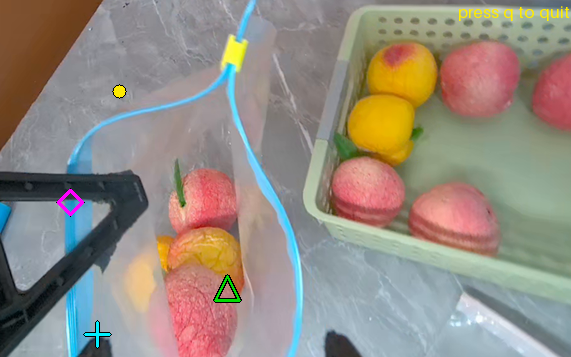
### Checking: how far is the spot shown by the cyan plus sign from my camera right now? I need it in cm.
19.1 cm.

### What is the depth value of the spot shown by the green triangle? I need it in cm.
32.0 cm.

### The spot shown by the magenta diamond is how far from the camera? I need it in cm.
16.6 cm.

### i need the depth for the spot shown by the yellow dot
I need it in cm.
55.5 cm.

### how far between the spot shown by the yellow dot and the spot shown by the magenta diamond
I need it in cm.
43.3 cm.

